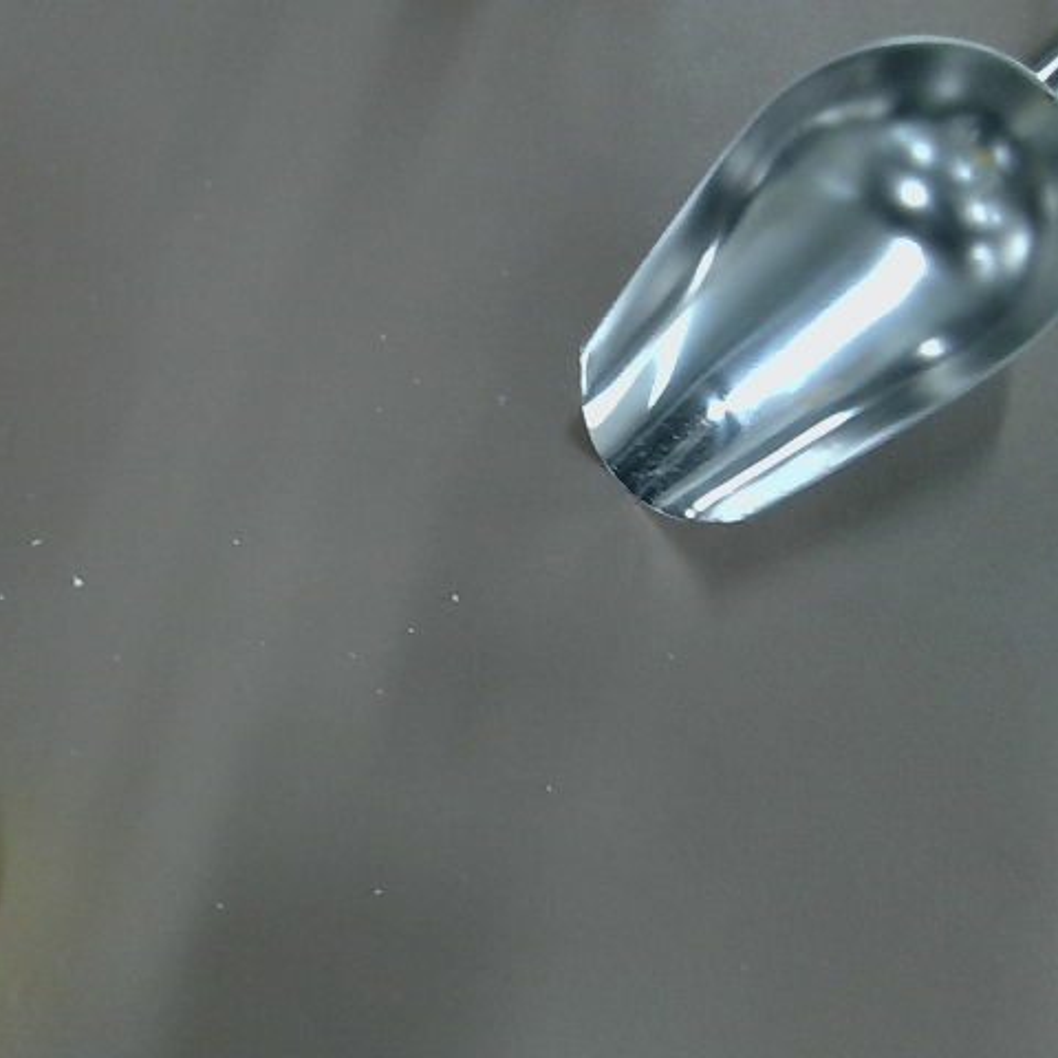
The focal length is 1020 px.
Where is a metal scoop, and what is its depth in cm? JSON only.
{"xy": [898, 221], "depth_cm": 28.7}
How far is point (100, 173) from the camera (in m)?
0.345
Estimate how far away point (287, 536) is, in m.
0.313
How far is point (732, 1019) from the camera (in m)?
0.273
